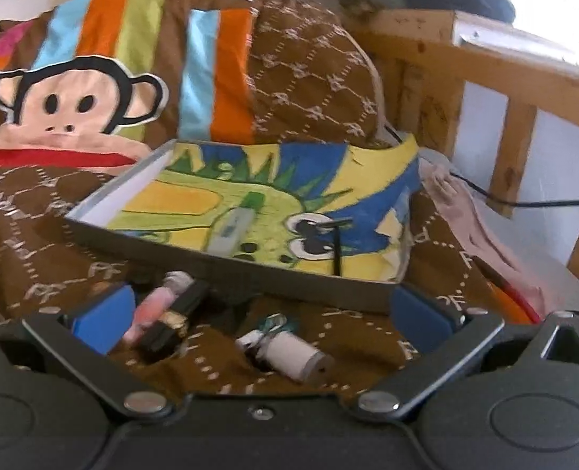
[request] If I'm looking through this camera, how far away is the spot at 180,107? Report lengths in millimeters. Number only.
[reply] 667
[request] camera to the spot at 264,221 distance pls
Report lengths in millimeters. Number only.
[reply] 464
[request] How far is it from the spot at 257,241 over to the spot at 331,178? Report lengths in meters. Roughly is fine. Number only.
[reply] 0.15
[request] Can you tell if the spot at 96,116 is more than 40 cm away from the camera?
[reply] Yes
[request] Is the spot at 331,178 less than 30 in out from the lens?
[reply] Yes
